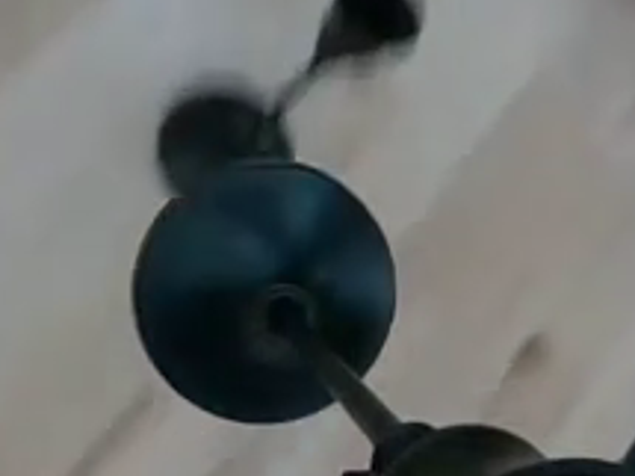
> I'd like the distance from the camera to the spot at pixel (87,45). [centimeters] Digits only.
46.2
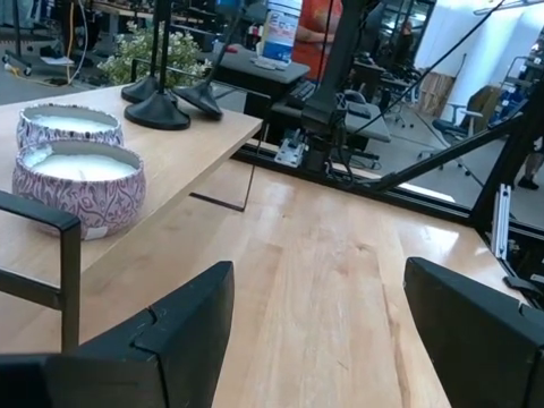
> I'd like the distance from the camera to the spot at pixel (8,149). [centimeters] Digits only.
26.2
